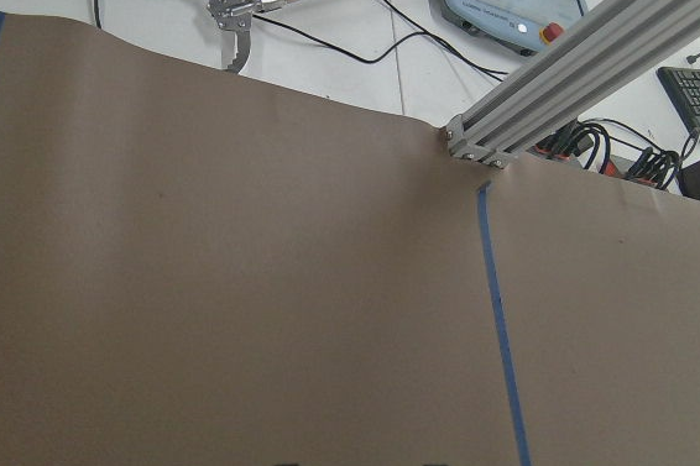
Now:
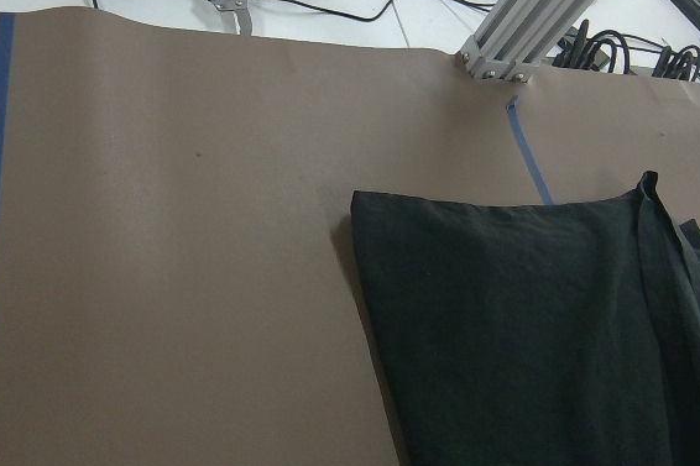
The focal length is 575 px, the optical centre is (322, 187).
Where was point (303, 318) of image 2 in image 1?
[228, 382]
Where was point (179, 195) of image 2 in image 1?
[132, 235]
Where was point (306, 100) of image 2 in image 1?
[281, 153]
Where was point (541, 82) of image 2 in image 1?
[517, 170]
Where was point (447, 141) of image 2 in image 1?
[411, 217]
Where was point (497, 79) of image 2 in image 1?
[475, 162]
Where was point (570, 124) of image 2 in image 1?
[535, 217]
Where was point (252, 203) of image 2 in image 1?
[204, 254]
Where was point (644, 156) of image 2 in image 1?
[599, 260]
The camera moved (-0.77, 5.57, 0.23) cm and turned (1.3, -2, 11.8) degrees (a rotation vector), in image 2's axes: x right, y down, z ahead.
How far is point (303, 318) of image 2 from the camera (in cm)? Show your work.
Same point in image 1: (228, 382)
Lens distortion: small
Without the rotation = (228, 382) rotated by (-1.3, 2, -11.8) degrees = (291, 409)
Parallax in y = 409 − 318 = 91 px
Pixels from centre = 409 − 187 = 222 px
Depth = (focal length × move down − pixels from centre × move ahead) ÷ parallax = (575 × 5.57 − 222 × 0.23) ÷ 91 = (3202.75 − 51.06) ÷ 91 = 3151.69 ÷ 91 = 34.6 cm
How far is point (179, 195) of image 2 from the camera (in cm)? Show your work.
Same point in image 1: (132, 235)
Lens distortion: small
Without the rotation = (132, 235) rotated by (-1.3, 2, -11.8) degrees = (168, 283)
Parallax in y = 283 − 195 = 88 px
Pixels from centre = 283 − 187 = 96 px
Depth = (focal length × move down − pixels from centre × move ahead) ÷ parallax = (575 × 5.57 − 96 × 0.23) ÷ 88 = (3202.75 − 22.08) ÷ 88 = 3180.67 ÷ 88 = 36.1 cm
